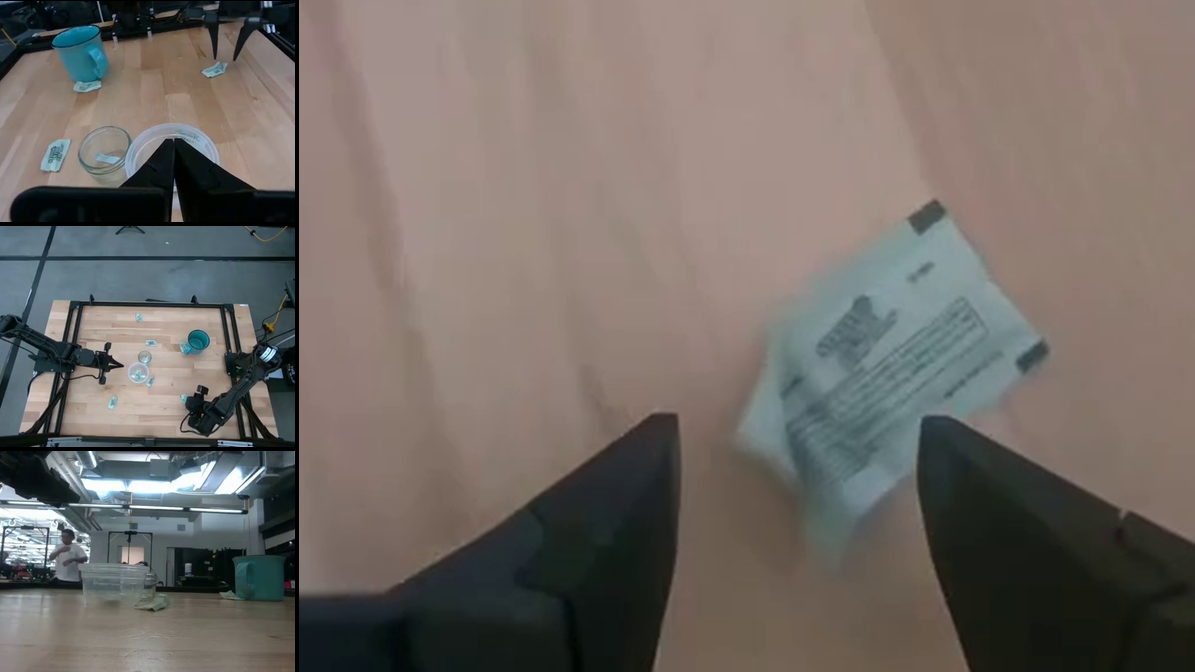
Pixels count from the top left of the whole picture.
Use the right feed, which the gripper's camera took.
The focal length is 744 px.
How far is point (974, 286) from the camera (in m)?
0.130
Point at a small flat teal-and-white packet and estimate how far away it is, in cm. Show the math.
Position in the image: (889, 371)
Opposite edges: (769, 470), (984, 267)
Size in pixels = √((984 - 769)² + (470 - 267)²) = 296 px
Actual size ≈ 5.2 cm
Depth = focal length × actual size / size in pixels = 744 × 5.2 / 296 = 13.1 cm
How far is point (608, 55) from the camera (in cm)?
13.3
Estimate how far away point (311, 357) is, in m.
0.123
